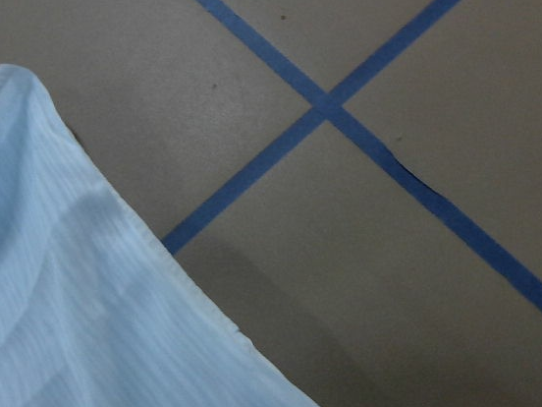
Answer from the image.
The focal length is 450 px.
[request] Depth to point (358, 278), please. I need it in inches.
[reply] 8.0 in.
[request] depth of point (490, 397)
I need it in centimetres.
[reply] 18.2 cm.
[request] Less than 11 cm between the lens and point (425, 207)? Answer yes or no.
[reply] No.
